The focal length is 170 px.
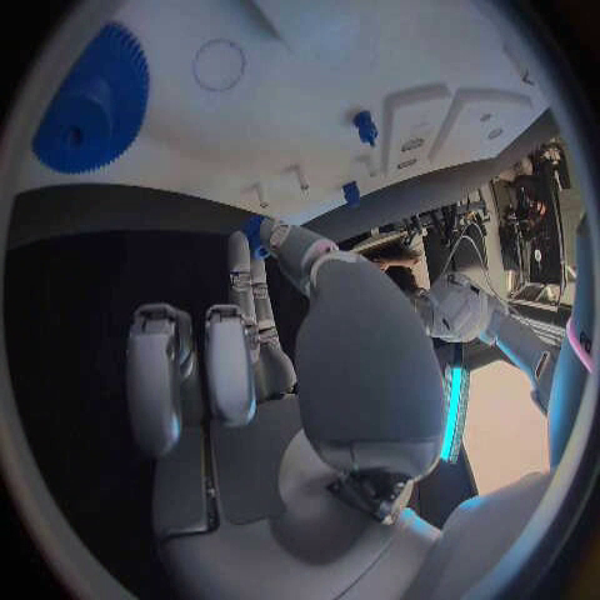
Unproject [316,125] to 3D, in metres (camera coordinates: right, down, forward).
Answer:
(0.015, -0.100, 0.096)

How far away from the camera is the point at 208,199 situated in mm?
138

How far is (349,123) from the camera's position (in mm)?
97

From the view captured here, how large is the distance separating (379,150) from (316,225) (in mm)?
220

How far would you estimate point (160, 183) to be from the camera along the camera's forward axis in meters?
0.090

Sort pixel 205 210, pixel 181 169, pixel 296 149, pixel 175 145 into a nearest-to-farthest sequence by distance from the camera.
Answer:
pixel 175 145, pixel 181 169, pixel 296 149, pixel 205 210

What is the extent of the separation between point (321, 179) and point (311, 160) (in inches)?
1.57

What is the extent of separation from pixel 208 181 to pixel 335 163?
12.2cm

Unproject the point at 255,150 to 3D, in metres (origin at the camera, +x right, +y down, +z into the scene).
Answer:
(-0.030, -0.089, 0.104)

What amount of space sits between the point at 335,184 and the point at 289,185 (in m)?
0.065

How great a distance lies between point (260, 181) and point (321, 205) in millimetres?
129

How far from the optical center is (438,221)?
0.615 meters

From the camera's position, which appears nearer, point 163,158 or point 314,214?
point 163,158

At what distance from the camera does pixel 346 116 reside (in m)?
0.091

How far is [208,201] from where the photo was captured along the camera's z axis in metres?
0.146

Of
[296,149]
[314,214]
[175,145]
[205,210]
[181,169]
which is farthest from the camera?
[314,214]

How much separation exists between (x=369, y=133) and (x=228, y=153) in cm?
10.3

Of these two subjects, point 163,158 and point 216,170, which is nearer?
point 163,158

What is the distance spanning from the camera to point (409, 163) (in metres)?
0.149

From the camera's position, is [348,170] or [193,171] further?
[348,170]

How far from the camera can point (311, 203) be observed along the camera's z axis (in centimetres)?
23.0

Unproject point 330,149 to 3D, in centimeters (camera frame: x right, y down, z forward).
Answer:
(3.1, -10.7, 12.5)

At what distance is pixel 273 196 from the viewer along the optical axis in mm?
180
